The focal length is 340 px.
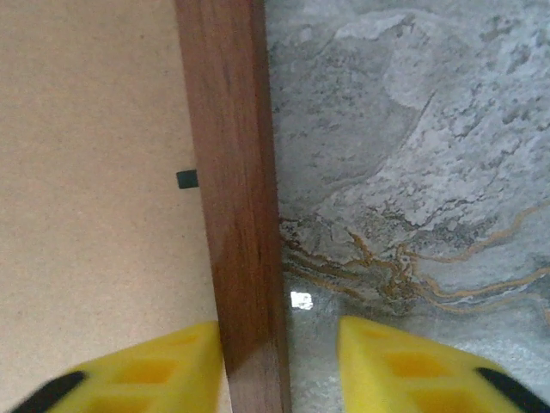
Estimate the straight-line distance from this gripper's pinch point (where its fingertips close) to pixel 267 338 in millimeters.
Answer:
8

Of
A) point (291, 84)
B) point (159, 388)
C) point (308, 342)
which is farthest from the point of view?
point (308, 342)

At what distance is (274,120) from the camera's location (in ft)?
0.269

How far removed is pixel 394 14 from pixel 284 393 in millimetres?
103

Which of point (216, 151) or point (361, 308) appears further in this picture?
point (361, 308)

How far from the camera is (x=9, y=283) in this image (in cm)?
10.2

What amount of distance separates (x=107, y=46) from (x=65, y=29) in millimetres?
10

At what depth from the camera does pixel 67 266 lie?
98 millimetres

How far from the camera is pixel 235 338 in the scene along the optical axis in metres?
0.087

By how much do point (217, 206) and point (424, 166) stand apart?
0.164 ft

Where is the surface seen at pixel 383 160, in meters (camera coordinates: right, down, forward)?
(0.026, -0.011, 0.082)

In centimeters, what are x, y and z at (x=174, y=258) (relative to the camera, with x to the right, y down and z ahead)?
(-2.8, 1.4, 9.4)

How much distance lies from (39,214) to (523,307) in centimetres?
13.5

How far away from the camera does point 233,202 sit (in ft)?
0.245

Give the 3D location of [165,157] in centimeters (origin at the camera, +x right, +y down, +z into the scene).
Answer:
(-2.8, -1.3, 8.5)

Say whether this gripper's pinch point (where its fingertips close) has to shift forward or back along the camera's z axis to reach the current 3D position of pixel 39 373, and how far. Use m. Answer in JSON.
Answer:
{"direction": "forward", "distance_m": 0.022}

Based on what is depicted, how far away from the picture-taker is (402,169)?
0.082 meters

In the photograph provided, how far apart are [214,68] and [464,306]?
87 mm

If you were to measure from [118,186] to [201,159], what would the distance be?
3.0 cm

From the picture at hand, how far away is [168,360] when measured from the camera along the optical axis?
0.070 m

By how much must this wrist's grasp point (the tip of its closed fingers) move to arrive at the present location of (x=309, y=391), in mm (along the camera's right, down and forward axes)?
(10, 24, 14)

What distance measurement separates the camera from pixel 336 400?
0.107 m

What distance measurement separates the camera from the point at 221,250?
0.258 feet

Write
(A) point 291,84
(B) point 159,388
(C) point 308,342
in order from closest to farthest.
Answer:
(B) point 159,388
(A) point 291,84
(C) point 308,342

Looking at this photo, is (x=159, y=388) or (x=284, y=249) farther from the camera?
(x=284, y=249)

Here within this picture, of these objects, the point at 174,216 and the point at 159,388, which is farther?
the point at 174,216

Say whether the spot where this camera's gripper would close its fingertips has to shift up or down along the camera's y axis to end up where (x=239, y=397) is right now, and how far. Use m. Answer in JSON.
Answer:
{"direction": "down", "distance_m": 0.019}
